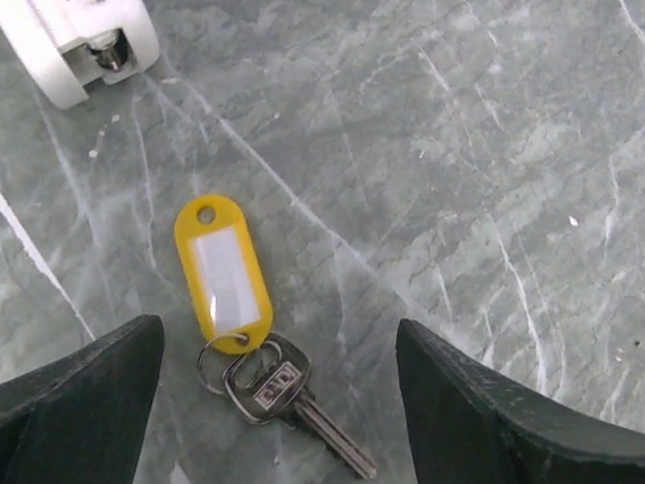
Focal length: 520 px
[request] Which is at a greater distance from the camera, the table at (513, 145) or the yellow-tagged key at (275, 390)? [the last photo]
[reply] table
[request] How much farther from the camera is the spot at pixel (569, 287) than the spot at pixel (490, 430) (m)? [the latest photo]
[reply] 0.091
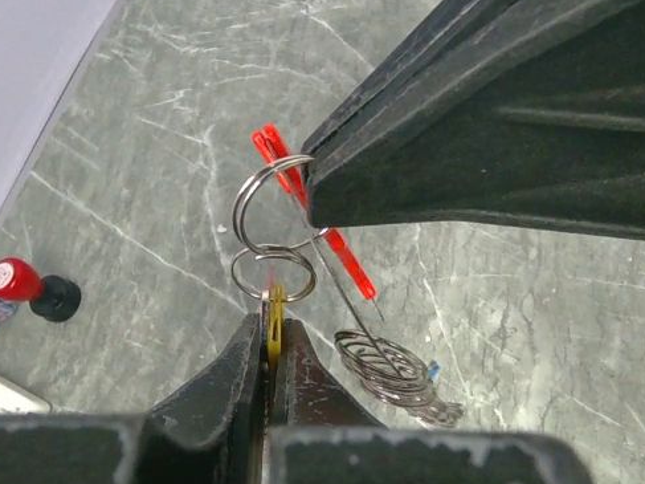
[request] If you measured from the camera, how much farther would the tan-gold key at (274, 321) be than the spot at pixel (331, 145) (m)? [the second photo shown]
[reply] 0.031
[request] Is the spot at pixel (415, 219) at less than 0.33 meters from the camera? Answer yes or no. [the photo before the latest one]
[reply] yes
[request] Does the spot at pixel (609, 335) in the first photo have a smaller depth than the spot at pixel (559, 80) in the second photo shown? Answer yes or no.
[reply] no
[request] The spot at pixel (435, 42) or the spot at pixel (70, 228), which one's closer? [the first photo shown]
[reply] spot at pixel (70, 228)
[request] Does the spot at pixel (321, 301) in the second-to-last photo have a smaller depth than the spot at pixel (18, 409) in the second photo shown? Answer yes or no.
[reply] yes
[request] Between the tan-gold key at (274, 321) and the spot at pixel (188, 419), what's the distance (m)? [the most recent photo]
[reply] 0.058
